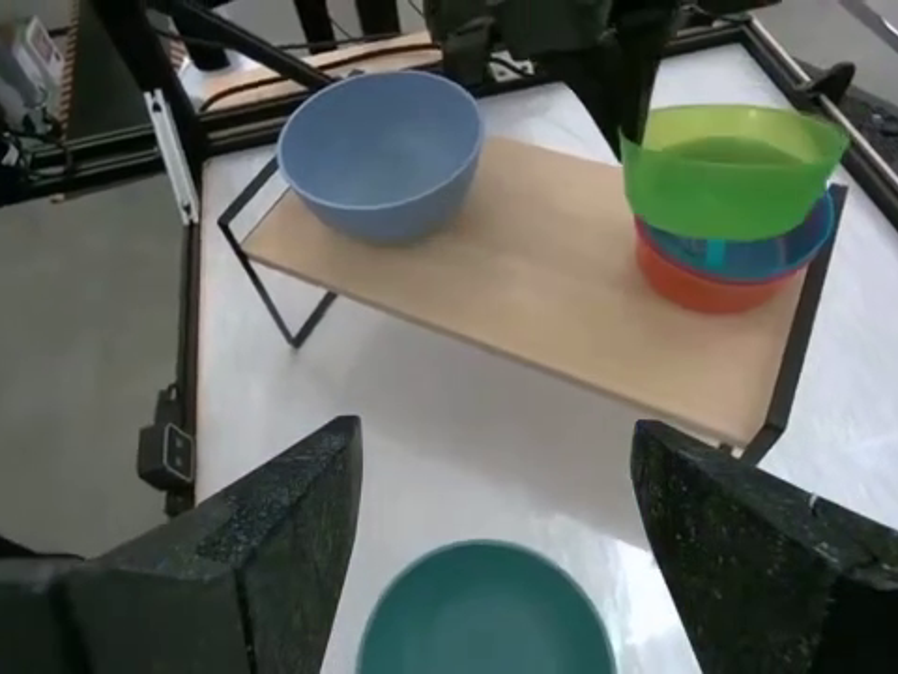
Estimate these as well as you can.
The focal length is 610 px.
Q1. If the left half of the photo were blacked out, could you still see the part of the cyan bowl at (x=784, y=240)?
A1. yes

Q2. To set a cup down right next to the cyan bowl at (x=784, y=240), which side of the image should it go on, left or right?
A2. right

